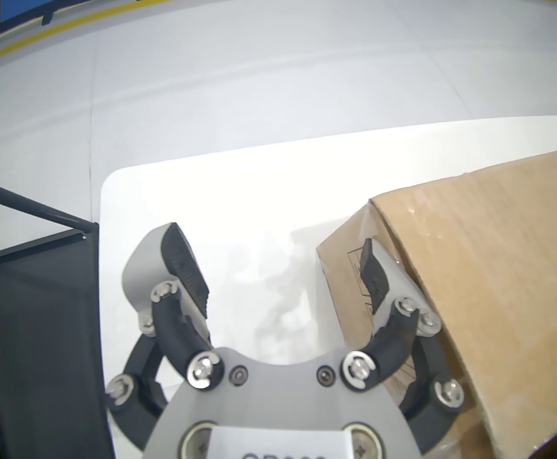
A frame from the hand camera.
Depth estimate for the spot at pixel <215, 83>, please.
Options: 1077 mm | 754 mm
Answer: 1077 mm
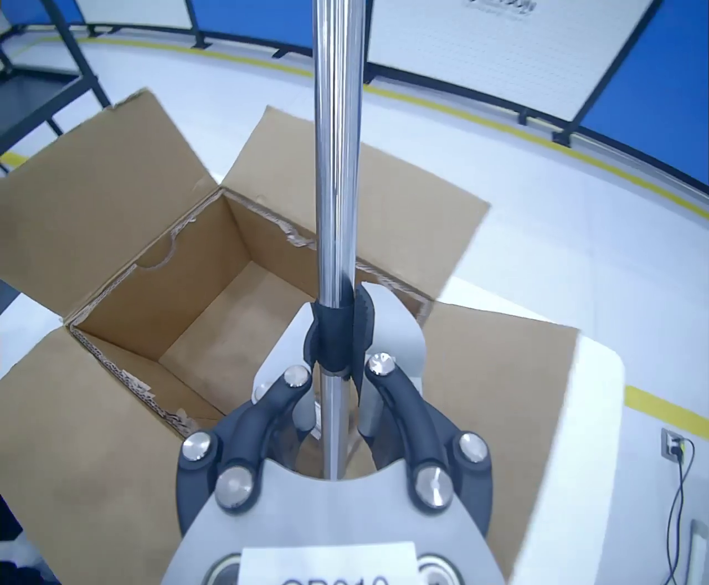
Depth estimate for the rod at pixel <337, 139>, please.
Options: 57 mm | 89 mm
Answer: 89 mm
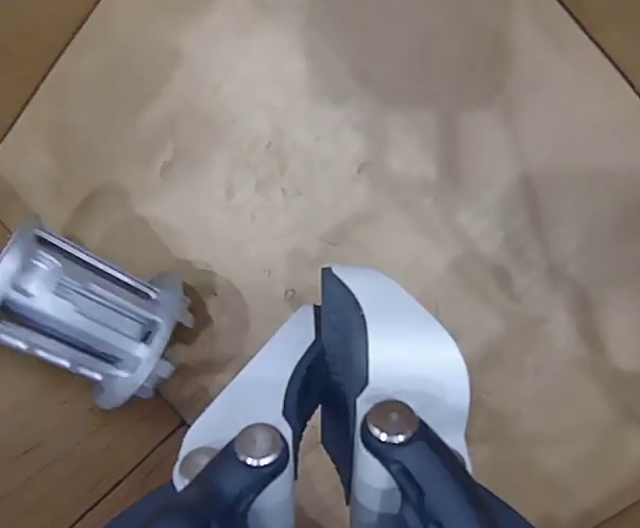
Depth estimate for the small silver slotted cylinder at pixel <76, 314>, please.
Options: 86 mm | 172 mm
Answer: 172 mm
